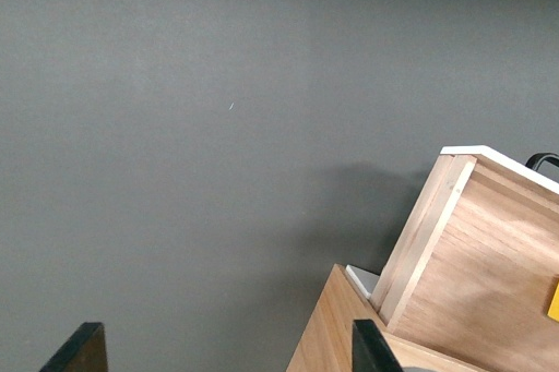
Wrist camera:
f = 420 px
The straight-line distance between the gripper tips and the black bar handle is 15.8 inches.
